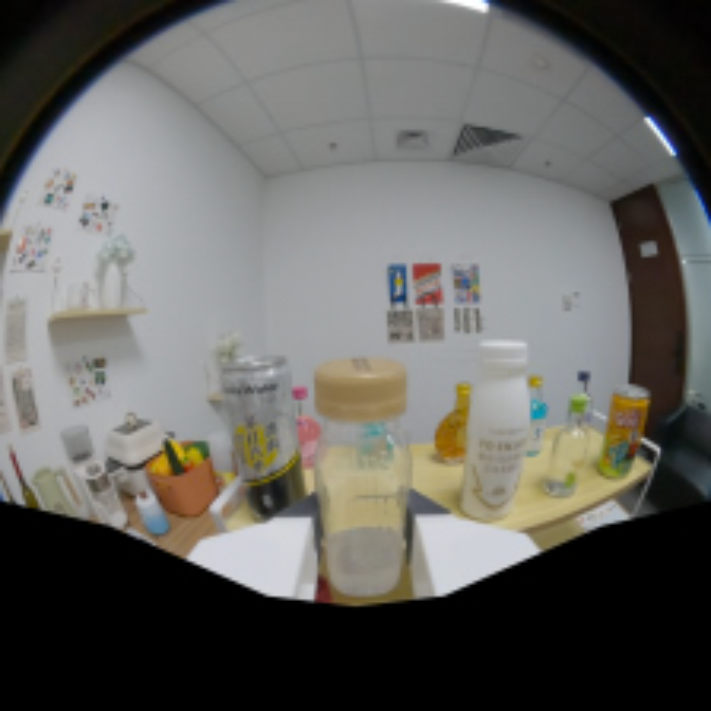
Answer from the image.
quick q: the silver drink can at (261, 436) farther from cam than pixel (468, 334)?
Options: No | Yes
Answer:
No
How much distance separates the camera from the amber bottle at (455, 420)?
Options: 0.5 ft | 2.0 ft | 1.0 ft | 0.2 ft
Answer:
1.0 ft
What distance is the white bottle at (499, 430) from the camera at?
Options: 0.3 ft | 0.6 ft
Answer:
0.6 ft
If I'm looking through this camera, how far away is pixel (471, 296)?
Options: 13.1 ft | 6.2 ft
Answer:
6.2 ft
